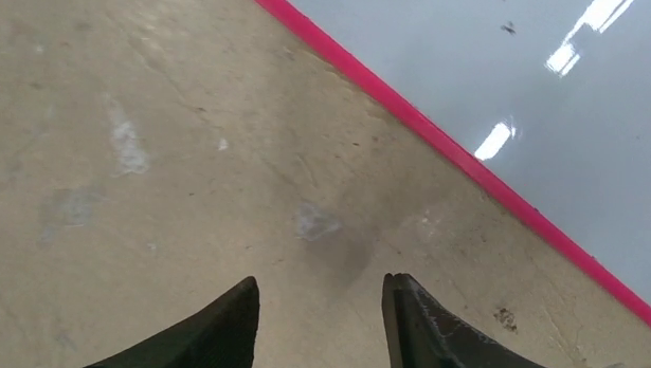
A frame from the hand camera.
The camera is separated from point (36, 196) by 7.0in.
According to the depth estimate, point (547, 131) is 5.5in from the camera.
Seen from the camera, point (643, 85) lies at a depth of 5.1in.
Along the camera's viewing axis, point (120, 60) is 5.9in out.
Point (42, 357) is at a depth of 8.5in.
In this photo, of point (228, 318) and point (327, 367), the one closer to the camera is point (228, 318).
